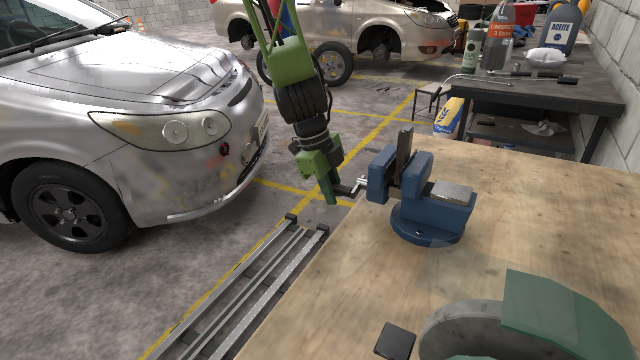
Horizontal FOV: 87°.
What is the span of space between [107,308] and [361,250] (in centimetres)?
151.7

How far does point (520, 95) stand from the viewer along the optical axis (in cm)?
140.2

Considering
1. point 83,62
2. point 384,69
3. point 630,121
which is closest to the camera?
point 630,121

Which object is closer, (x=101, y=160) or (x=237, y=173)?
(x=101, y=160)

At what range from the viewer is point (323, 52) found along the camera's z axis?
441.1 cm

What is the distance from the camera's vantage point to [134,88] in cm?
166.6

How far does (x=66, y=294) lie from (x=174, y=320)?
0.612 metres

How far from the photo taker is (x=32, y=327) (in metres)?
1.519

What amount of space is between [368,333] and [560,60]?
1.795 meters

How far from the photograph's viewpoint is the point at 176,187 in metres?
1.707

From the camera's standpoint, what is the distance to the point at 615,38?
1.666m

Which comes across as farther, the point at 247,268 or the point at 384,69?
the point at 384,69

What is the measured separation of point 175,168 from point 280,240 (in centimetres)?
71.0

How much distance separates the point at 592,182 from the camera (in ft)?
2.744

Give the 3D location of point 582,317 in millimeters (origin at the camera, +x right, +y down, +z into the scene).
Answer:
(190, 99, 245)

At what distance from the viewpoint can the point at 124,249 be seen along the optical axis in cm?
194.5

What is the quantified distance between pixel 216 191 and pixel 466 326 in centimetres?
172.8

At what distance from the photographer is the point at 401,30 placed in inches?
177.69

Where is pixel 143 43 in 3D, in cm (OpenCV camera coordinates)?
(-115.7, -89.5, 222.5)

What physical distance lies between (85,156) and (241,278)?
928 mm

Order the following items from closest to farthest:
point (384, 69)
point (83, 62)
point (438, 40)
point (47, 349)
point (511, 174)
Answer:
point (511, 174)
point (47, 349)
point (83, 62)
point (438, 40)
point (384, 69)

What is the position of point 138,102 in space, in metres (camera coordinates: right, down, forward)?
(-0.855, -0.365, 1.599)

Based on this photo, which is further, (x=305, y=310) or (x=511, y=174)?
(x=511, y=174)
